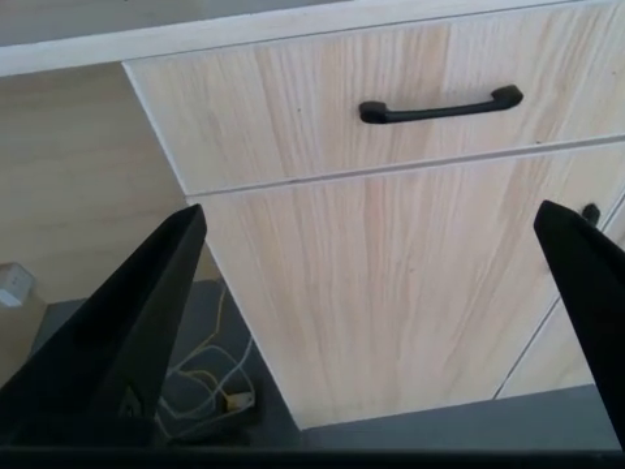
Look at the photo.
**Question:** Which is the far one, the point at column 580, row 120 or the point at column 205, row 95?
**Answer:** The point at column 580, row 120.

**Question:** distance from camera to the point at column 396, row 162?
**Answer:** 40.7 cm.

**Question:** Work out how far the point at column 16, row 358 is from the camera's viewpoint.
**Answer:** 120.0 cm.

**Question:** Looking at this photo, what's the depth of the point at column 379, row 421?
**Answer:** 99.4 cm.

